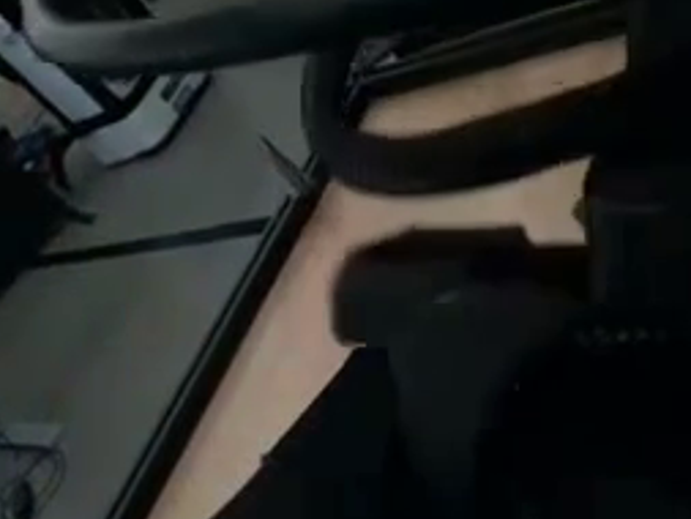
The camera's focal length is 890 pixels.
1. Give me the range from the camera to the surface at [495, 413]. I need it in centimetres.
That's 8.2 cm.
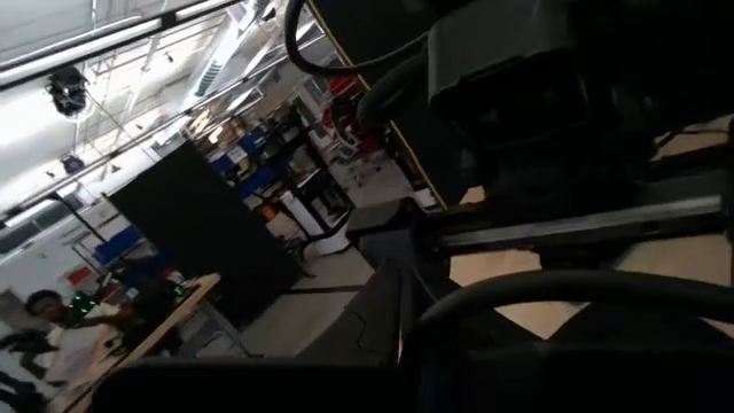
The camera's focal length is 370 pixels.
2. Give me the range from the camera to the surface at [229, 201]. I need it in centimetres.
That's 365.1 cm.
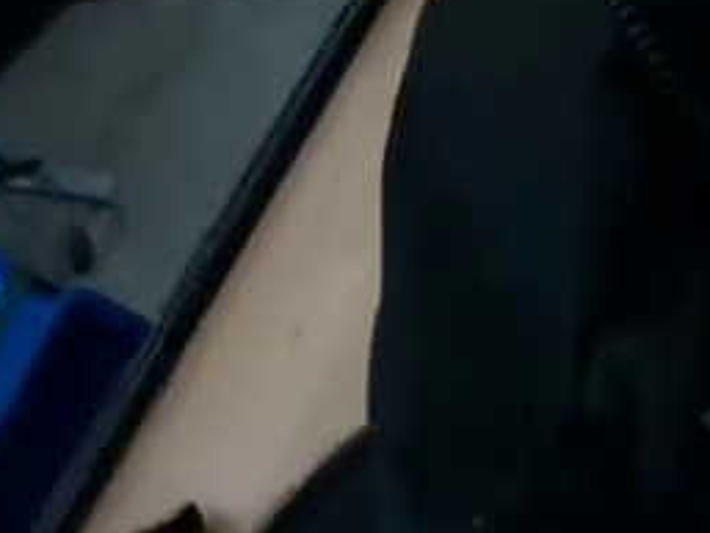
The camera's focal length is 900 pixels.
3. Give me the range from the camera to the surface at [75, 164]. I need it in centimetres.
That's 313.5 cm.
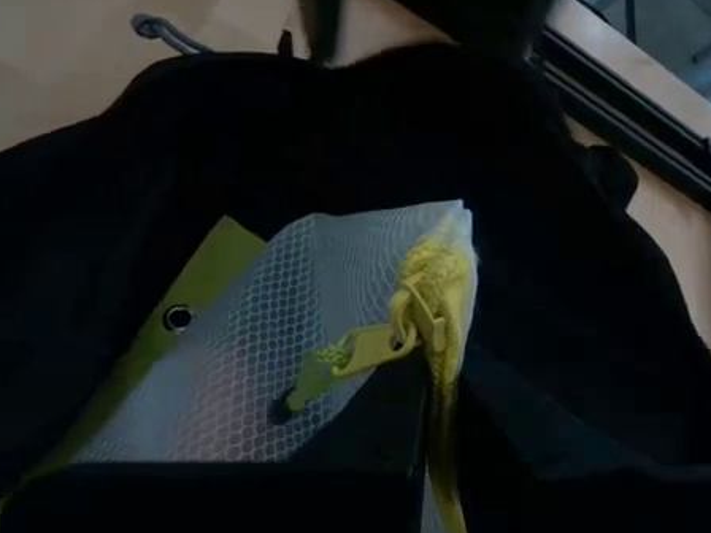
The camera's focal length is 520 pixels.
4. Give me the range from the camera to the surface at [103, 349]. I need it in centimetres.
That's 21.0 cm.
